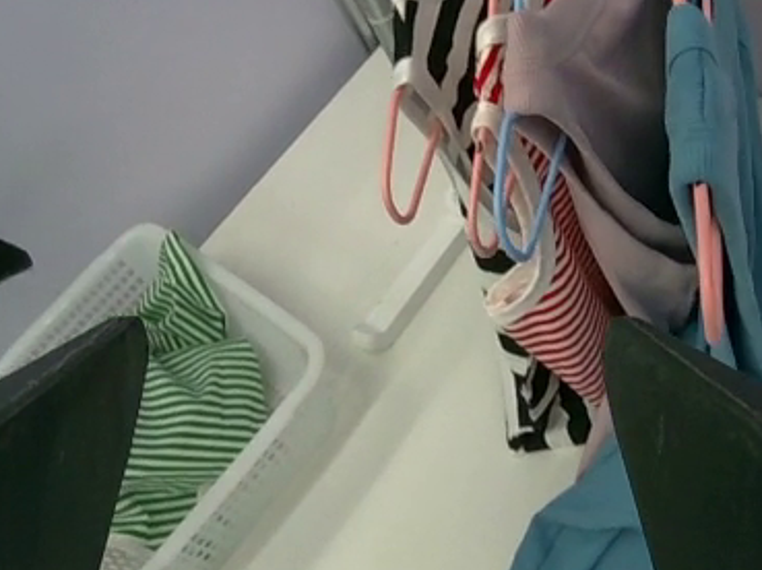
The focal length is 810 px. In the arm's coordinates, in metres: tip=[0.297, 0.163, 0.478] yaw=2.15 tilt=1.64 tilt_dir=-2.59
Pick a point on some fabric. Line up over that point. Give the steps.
Fabric: pixel (436, 11)
Going straight down, the gripper lands: below the image
Offset right in the image: about -0.013 m
Offset up in the image: about 0.278 m
Image right, in the arm's axes = (cos(yaw), sin(yaw)) = (cos(2.15), sin(2.15)) = (-0.547, 0.837)
Image up, in the arm's axes = (-sin(yaw), cos(yaw)) = (-0.837, -0.547)
Move = offset right * image right + offset up * image up = -0.013 * (-0.547, 0.837) + 0.278 * (-0.837, -0.547) = (-0.226, -0.163) m
New position = tip + move = (0.297, 0.163) + (-0.226, -0.163) = (0.071, 0.000) m
Length of the move = sqrt((-0.226)^2 + (-0.163)^2) = 0.279 m
Lined up already (within 0.02 m)? 0.279 >= 0.02, so no
